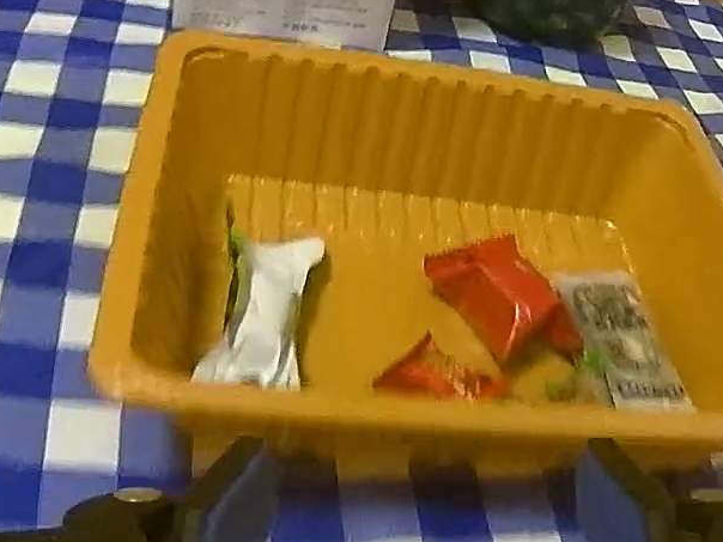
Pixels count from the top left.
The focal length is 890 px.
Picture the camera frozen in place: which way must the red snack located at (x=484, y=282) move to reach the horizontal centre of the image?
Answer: left
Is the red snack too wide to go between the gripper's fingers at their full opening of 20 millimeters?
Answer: yes
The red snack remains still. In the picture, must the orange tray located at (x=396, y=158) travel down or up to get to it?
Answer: down
